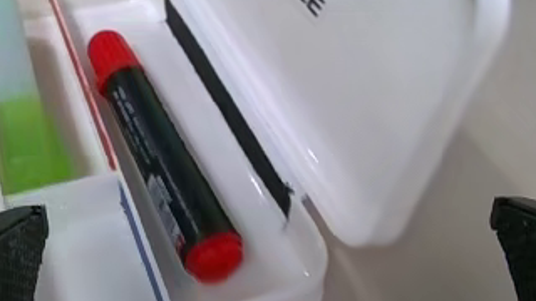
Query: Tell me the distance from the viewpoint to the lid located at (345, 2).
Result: It's about 163 mm away.
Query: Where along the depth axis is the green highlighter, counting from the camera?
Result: The green highlighter sits about 187 mm away.
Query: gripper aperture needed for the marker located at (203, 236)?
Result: That'd be about 15 mm.
